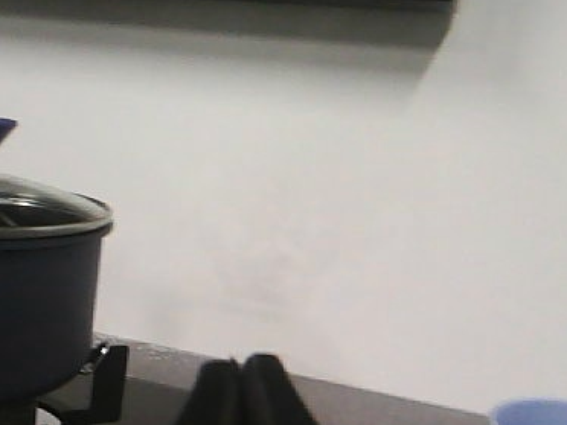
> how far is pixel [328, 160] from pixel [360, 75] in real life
7.0cm
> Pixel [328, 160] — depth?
59.6cm
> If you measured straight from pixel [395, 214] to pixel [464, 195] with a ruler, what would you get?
5.2cm
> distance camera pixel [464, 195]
57.5cm
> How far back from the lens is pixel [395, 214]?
58.8cm
